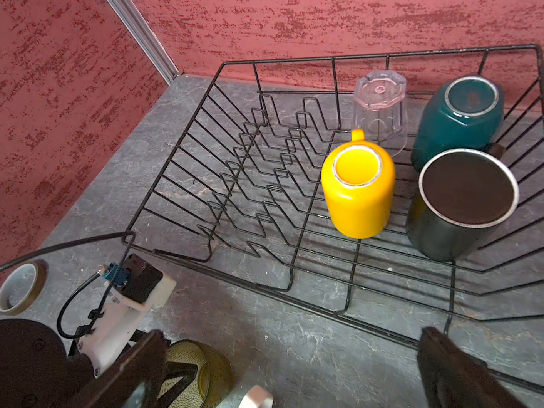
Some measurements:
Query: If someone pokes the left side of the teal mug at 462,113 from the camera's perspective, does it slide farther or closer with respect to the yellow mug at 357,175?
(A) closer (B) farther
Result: (B)
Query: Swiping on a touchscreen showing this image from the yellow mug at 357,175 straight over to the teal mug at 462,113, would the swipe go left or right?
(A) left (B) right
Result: (B)
